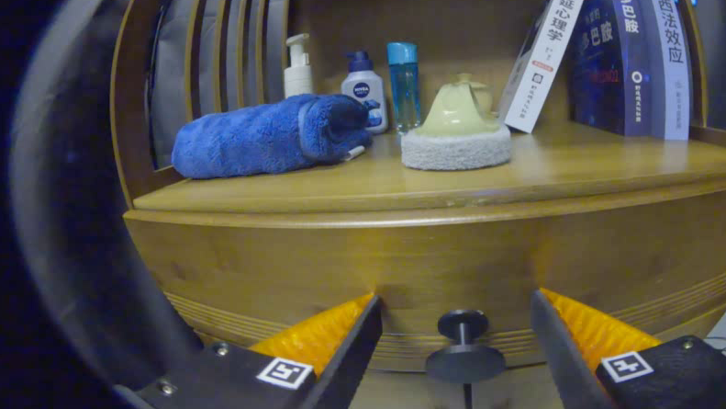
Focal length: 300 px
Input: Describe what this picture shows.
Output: A gripper with two orange-padded fingers faces a wooden cabinet that holds a rolled blue towel, some bottles, a pale green brush-like object with a fluffy white base, and several books.
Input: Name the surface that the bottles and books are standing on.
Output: They are standing on a glossy wooden surface with a curved front edge.
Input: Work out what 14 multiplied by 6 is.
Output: 14 multiplied by 6 is 84.
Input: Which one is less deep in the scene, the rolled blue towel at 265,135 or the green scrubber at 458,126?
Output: the green scrubber
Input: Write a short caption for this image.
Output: Gripper facing a wooden cabinet
